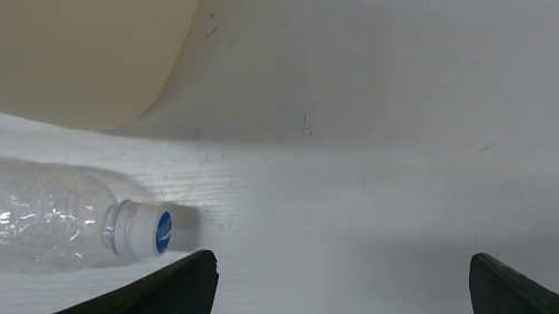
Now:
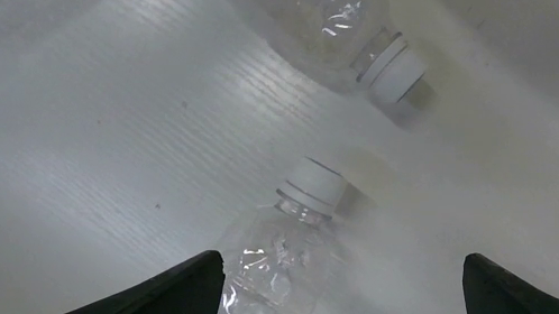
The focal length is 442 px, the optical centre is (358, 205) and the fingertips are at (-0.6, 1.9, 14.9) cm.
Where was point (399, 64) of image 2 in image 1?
[135, 225]
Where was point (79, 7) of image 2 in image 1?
out of view
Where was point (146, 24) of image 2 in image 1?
out of view
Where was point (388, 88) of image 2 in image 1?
[141, 246]
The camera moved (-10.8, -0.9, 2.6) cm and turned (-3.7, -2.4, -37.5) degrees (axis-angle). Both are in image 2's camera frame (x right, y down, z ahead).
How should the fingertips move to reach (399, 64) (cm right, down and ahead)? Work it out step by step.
In image 1: (135, 225)
Lens distortion: small
With the camera's turn undone = (135, 225) rotated by (3.7, 2.4, 37.5) degrees = (197, 66)
Shift in x = 197 - 399 = -202 px
Pixels from centre = 197 - 358 = -161 px
Depth = (focal length * move right - pixels from centre * move ahead) / shift = (442 * (-10.8) - (-161) * 2.6) / (-202) = (-4773.6 - (-418.6)) / (-202) = -4355 / (-202) = 21.6 cm
Right of the camera = (x - centre x) * depth / focal length = (399 - 358) * 21.6 / 442 = 2.0 cm
Down from the camera = (y - centre y) * depth / focal length = (64 - 205) * 21.6 / 442 = -6.9 cm
From the fingertips = (right, down, depth) - fingertips = (2.0, -6.9, 21.6) - (-0.6, 1.9, 14.9) = (2.6, -8.8, 6.7) cm
Would closing now pinch that exact spot? no
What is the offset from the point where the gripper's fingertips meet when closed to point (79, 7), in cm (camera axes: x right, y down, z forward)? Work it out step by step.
In image 1: out of view, so can't triangulate
Estimated depth ~ 25.3 cm
Right of the camera ~ -16.2 cm
Down from the camera ~ -11.5 cm
From the fingertips = (right, down, depth) - fingertips = (-16.2, -11.5, 25.3) - (-0.6, 1.9, 14.9) = (-15.6, -13.4, 10.4) cm
Would closing now pinch that exact spot? no
